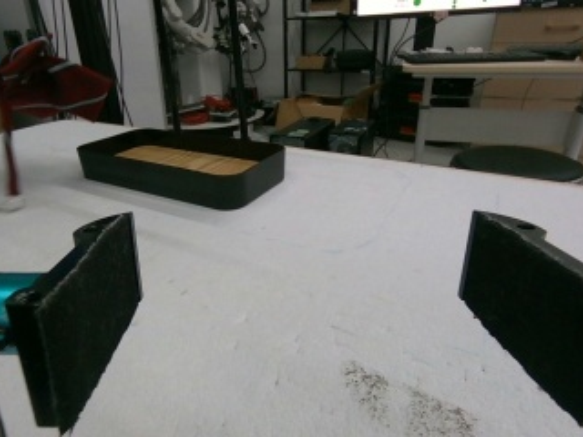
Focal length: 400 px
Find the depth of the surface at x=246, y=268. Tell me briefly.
Around 0.241 meters.

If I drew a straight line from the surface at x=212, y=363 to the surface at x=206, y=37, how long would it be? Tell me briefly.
Looks like 2.694 meters.

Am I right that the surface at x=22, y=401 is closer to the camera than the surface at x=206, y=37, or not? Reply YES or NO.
YES

